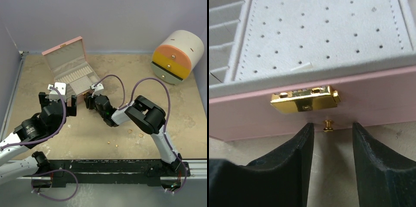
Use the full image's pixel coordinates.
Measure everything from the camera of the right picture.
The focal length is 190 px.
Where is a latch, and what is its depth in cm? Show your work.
Position in the image: (304, 99)
Edges: (271, 104), (339, 95)
Size in pixels = √((339 - 271)² + (104 - 95)²) = 69 px
Physical size ≈ 3.7 cm
Distance from the camera = focal length · physical size / size in pixels = 190 · 3.7 / 69 = 10.2 cm
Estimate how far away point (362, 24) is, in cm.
11.0
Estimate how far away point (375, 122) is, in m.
0.146
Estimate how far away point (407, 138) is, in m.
0.149
